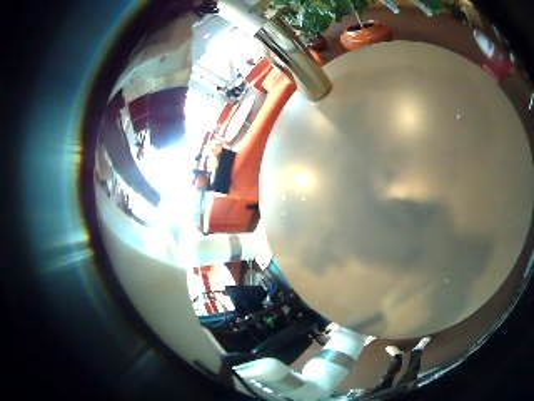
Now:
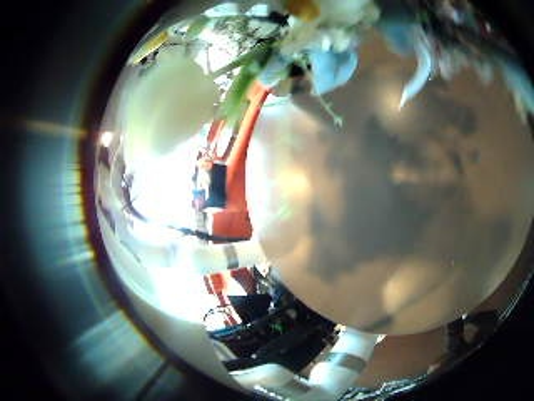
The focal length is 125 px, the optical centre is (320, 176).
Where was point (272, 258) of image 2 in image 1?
[279, 254]
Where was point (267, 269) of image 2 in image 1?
[268, 263]
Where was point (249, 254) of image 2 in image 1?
[251, 247]
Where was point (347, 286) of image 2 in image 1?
[352, 290]
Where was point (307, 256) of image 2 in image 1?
[318, 258]
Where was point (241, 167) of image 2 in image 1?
[253, 158]
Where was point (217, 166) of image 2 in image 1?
[226, 151]
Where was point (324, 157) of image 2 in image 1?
[349, 170]
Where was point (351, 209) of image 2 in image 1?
[368, 222]
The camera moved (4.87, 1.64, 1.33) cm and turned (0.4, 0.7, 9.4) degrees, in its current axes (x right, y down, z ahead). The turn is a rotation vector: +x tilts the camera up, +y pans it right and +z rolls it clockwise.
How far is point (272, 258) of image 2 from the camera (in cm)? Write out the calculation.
Same point in image 1: (279, 254)
Lens distortion: too large to triangulate
Estimated depth ≈ 29.7 cm
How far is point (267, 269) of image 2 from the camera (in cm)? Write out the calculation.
Same point in image 1: (268, 263)
Lens distortion: too large to triangulate
Estimated depth ≈ 38.3 cm
